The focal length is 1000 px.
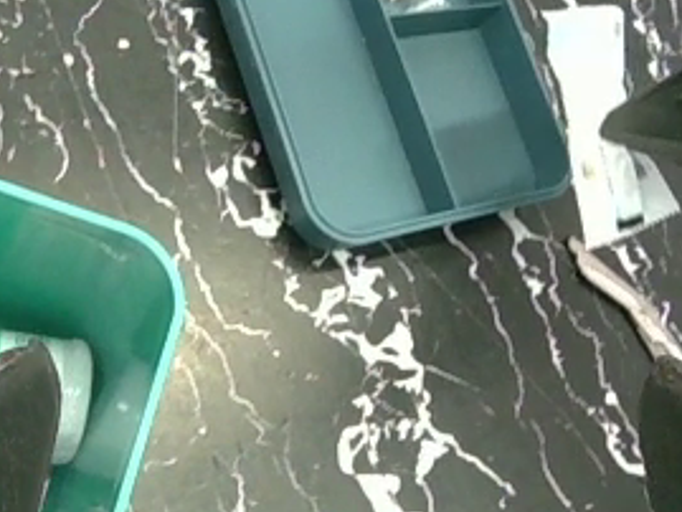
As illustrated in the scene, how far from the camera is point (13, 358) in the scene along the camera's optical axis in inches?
5.42

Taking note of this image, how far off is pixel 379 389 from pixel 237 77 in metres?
0.159

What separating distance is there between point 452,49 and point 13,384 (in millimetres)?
426

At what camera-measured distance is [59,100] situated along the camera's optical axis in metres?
0.427

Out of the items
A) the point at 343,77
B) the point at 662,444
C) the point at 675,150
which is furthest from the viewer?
the point at 343,77

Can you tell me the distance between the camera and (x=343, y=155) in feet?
1.564

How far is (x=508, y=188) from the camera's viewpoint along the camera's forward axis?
51.5 centimetres

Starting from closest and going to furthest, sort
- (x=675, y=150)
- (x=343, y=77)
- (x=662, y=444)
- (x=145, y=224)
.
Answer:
1. (x=662, y=444)
2. (x=675, y=150)
3. (x=145, y=224)
4. (x=343, y=77)

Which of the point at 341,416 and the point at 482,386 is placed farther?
the point at 482,386

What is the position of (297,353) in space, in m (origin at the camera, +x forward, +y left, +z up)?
(0.439, 0.019, -0.043)

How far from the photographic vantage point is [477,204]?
0.472m

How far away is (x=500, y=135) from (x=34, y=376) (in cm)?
41.0

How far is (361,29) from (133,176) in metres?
0.147

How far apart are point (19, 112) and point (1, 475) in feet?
1.040

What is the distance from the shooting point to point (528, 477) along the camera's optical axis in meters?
0.470

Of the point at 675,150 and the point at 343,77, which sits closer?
the point at 675,150

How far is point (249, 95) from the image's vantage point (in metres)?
0.453

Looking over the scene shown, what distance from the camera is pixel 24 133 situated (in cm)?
41.6

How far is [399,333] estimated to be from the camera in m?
0.463

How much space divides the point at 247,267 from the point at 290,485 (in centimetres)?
9.6

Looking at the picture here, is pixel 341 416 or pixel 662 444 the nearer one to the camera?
pixel 662 444

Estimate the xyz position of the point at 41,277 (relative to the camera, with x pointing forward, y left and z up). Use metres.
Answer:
(0.331, 0.099, -0.007)

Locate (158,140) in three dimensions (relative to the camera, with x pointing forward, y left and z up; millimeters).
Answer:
(441, 80, 51)
